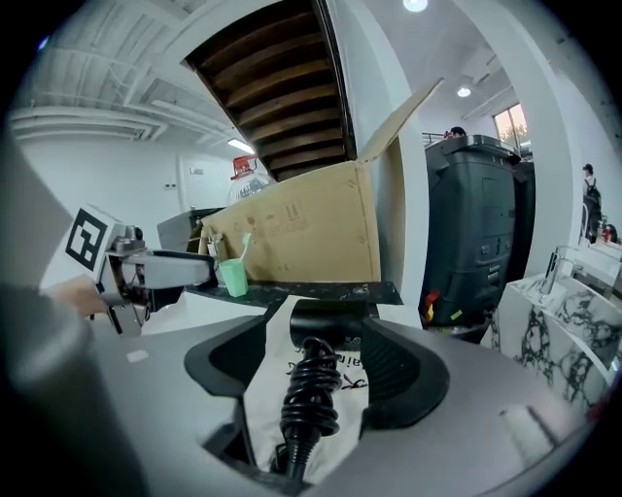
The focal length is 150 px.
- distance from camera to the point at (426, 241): 47.3cm
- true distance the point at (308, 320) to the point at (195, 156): 325.1cm
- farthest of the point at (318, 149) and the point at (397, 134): the point at (318, 149)
